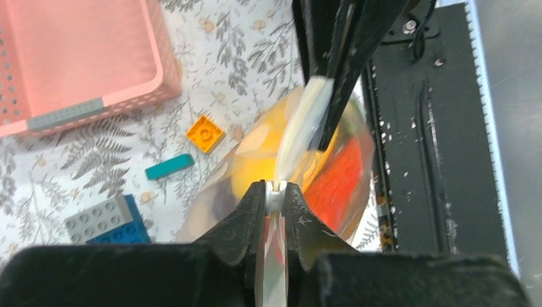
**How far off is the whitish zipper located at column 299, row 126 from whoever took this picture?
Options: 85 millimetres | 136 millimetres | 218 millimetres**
136 millimetres

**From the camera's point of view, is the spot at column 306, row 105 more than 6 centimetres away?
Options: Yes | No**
Yes

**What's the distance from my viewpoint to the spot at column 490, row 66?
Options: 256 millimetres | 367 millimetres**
367 millimetres

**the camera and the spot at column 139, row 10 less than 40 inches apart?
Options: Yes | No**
Yes

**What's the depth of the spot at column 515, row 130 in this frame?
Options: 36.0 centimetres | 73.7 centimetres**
36.0 centimetres

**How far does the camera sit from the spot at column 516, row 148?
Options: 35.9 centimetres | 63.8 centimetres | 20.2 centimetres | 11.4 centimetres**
35.9 centimetres

